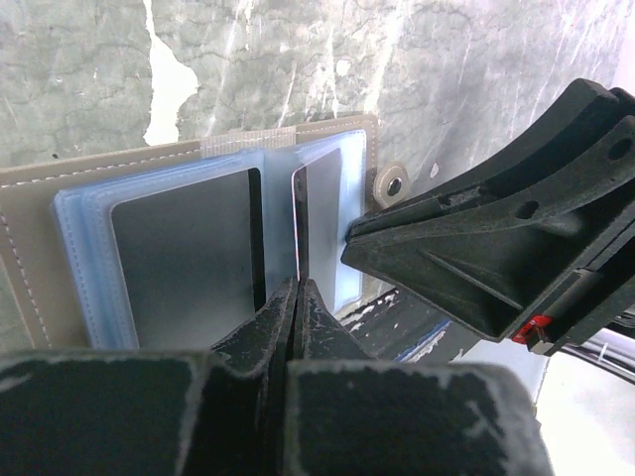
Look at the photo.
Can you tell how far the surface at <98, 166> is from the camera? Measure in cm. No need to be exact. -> approximately 12 centimetres
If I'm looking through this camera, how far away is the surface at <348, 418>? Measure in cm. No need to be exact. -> approximately 3 centimetres
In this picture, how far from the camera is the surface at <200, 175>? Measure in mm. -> approximately 130 millimetres
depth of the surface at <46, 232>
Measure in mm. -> approximately 106 millimetres
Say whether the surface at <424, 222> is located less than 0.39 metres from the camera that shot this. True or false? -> true
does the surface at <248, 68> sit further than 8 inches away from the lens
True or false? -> false
